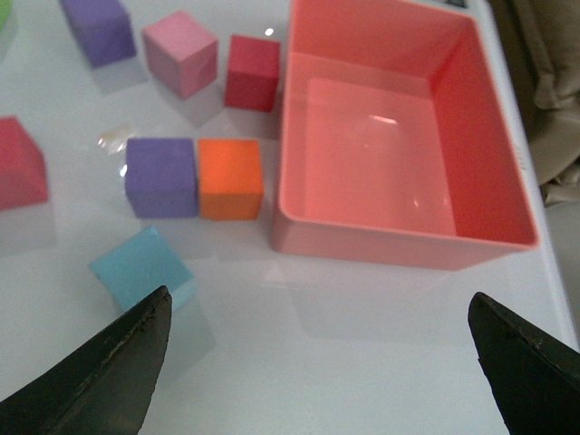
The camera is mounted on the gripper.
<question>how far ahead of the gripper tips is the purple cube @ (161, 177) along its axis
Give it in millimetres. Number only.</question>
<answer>209</answer>
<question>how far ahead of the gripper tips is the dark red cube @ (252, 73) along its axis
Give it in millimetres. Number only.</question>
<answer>343</answer>
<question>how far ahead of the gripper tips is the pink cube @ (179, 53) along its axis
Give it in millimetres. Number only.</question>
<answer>345</answer>
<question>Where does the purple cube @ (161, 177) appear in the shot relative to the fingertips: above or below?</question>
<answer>above</answer>
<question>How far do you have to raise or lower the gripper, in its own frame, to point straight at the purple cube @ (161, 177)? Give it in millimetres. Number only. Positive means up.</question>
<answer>-51</answer>
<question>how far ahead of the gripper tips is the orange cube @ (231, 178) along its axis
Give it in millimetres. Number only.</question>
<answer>226</answer>
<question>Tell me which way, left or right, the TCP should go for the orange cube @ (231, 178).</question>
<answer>left</answer>
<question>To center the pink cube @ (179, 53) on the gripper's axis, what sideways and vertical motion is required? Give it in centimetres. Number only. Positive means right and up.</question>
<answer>[-12.7, 3.3]</answer>
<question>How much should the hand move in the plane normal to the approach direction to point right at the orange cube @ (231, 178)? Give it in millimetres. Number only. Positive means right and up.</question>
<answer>[-62, -59]</answer>
